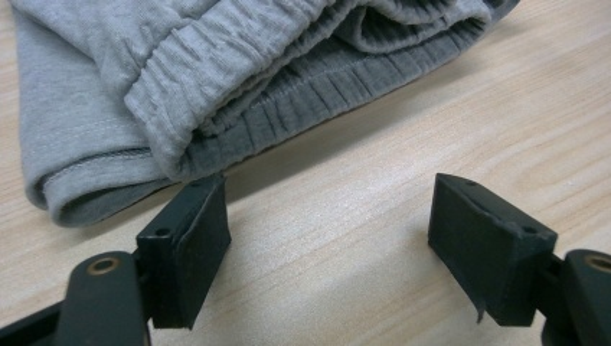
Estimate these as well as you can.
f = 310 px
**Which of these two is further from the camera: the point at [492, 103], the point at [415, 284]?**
Looks like the point at [492, 103].

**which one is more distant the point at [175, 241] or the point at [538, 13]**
I'd go with the point at [538, 13].

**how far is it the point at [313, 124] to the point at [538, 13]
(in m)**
Somewhere around 0.158 meters.

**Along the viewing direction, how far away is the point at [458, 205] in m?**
I'd estimate 0.077 meters.

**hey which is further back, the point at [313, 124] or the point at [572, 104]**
The more distant is the point at [572, 104].

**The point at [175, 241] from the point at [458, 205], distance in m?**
Estimated: 0.066 meters.

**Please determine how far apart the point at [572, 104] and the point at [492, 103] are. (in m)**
My estimate is 0.037 meters.

